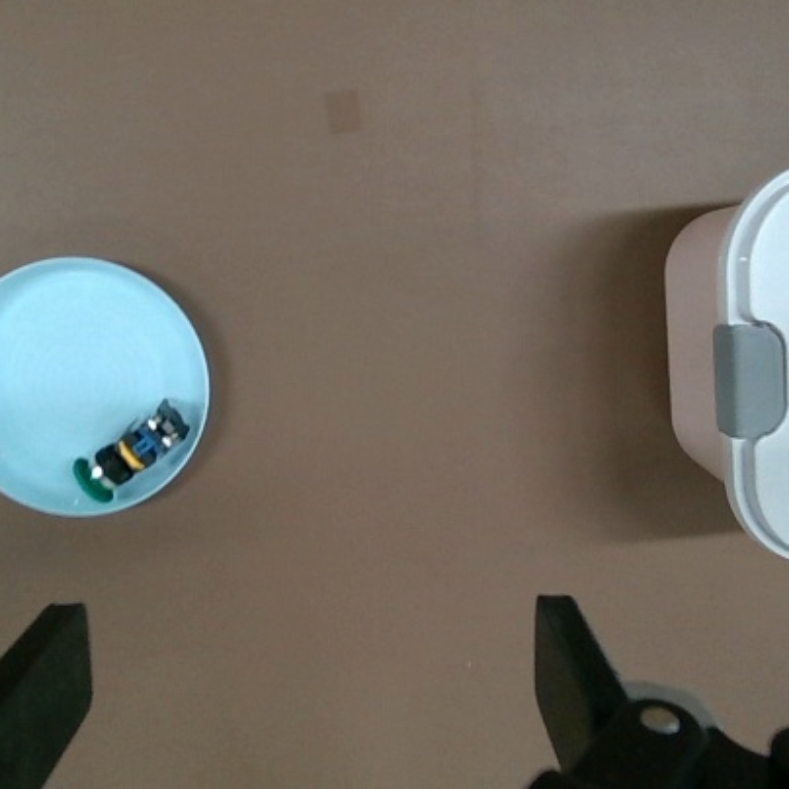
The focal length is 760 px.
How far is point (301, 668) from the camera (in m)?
0.585
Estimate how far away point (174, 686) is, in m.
0.581
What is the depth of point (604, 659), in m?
0.124
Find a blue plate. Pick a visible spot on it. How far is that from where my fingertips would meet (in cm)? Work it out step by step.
Where the fingertips would meet: pixel (318, 614), depth ≈ 16.4 cm
Blue plate: pixel (71, 348), depth ≈ 54.5 cm
Ahead = object depth − fingertip depth = 54.5 − 16.4 = 38.1 cm
Right of the fingertips ≈ -20.2 cm
Down from the fingertips ≈ -4.8 cm
Distance = √(ahead² + right² + down²) = √(38.1² + (-20.2)² + (-4.8)²) = 43.4 cm
